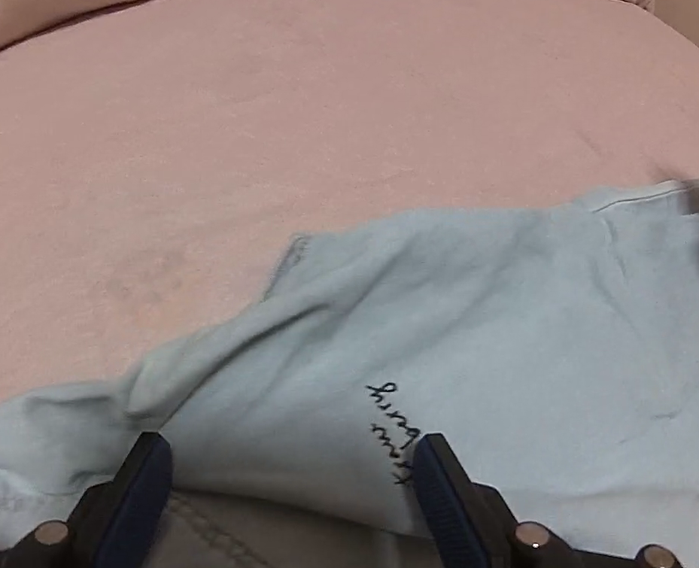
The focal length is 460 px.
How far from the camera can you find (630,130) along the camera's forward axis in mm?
250

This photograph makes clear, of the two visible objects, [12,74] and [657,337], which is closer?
[657,337]

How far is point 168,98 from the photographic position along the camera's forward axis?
20.6cm

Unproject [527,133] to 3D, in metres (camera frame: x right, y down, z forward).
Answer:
(0.092, -0.078, 0.218)

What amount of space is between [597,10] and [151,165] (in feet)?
1.923

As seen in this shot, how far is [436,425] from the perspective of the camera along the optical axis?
122 millimetres

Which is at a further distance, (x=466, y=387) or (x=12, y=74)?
(x=12, y=74)

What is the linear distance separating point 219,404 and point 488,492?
7.2 centimetres

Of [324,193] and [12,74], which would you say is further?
[12,74]

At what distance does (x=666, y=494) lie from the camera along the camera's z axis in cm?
11.7

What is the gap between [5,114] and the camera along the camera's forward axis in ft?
0.657

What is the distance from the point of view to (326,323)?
0.443 feet

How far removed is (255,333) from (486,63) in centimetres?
23.9

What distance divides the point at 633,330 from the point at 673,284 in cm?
4.7

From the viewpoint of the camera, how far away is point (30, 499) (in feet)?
0.314

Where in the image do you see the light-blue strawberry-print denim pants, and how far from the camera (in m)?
[523,361], 0.138 m

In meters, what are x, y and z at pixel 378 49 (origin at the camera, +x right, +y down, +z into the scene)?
(0.021, -0.143, 0.257)

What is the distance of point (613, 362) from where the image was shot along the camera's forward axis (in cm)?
14.4
